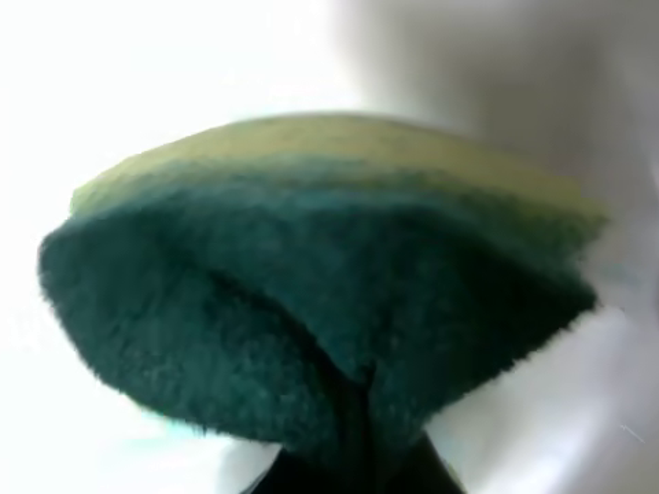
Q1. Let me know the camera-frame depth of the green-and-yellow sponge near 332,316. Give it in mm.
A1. 86mm

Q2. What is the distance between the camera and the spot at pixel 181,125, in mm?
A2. 76mm

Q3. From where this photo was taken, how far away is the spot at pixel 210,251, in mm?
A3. 84mm

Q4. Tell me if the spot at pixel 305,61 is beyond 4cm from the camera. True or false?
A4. True

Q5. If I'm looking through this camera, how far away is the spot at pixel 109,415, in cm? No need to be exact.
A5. 9cm

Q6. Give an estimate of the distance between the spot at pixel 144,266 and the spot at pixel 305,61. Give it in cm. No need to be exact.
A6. 5cm

